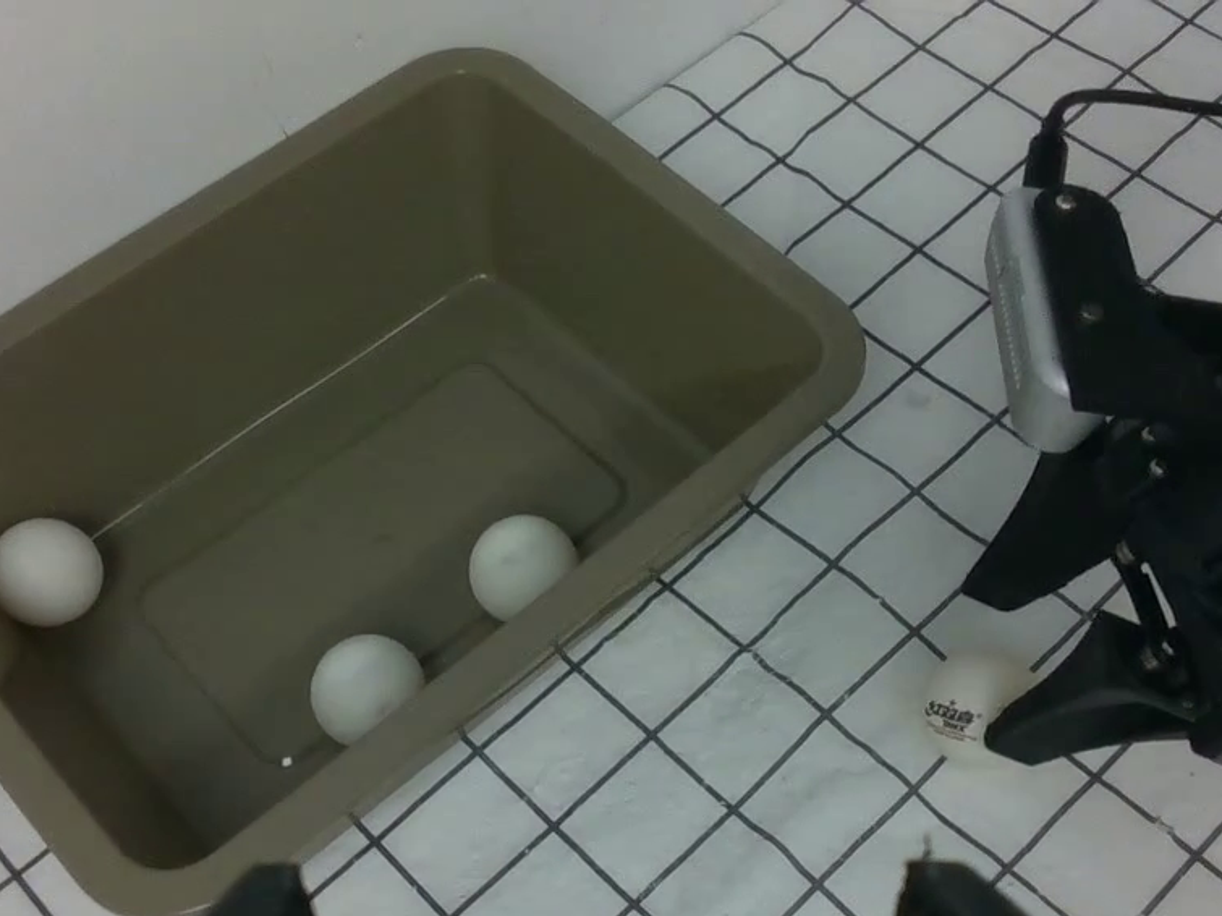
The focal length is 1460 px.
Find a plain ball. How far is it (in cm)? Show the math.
Location: (46, 572)
Opposite edges: (44, 518), (44, 627)
Size in the image = 627 - 518 = 109 px
Actual size ≈ 4.0 cm
Distance from the camera = focal length · actual size / size in the image = 1460 · 4.0 / 109 = 53.6 cm
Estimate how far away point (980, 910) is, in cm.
10.5
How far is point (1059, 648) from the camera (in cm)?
52.4
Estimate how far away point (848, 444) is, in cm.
57.7
